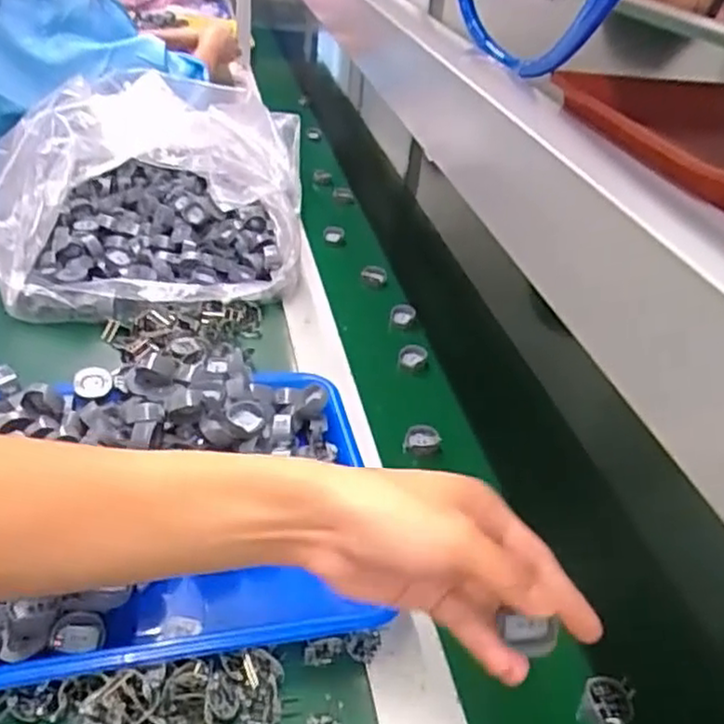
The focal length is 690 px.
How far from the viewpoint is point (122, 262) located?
0.689m

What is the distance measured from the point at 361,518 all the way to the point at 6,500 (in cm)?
16.5

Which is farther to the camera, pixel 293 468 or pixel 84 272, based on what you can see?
pixel 84 272

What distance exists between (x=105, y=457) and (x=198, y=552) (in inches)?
2.57

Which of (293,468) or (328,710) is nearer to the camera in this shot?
(293,468)

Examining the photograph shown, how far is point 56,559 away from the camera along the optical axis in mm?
328

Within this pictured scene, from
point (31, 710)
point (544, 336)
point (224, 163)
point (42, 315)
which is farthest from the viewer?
point (544, 336)

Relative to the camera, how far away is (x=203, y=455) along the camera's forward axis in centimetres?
34.7

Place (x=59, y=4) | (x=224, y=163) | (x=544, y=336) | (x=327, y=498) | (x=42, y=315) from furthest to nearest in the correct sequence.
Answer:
(x=544, y=336) > (x=59, y=4) > (x=224, y=163) > (x=42, y=315) > (x=327, y=498)

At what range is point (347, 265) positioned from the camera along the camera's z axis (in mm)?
853

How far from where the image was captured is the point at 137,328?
65.6 cm

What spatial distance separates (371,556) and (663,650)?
93.5 cm

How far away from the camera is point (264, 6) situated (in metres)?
2.143

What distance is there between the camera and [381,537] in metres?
0.328

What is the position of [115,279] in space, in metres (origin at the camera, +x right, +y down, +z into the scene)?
(-0.233, -0.078, 0.659)

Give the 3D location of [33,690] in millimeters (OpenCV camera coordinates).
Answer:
(-174, 174, 374)

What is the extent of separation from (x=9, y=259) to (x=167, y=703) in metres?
0.460

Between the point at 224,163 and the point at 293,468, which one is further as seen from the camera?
the point at 224,163

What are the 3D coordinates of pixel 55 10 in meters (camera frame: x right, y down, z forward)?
(-0.426, -0.489, 0.960)

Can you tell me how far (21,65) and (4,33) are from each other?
52mm

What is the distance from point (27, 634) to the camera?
1.287 ft

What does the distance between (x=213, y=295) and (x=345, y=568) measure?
1.309ft

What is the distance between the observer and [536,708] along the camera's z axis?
433 millimetres
